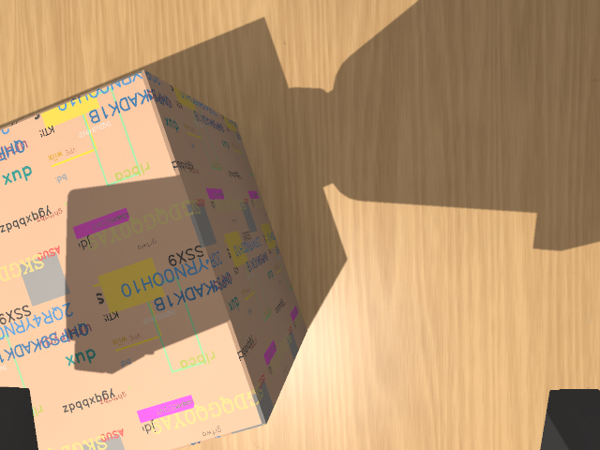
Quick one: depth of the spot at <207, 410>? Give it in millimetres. 127 mm
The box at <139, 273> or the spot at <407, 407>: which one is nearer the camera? the box at <139, 273>
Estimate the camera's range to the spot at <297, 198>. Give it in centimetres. 21.4 cm
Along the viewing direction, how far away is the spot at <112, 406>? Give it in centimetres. 13.1 cm
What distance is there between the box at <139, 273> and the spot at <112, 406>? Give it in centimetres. 3.7 cm
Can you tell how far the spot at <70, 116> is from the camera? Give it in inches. 5.0 in
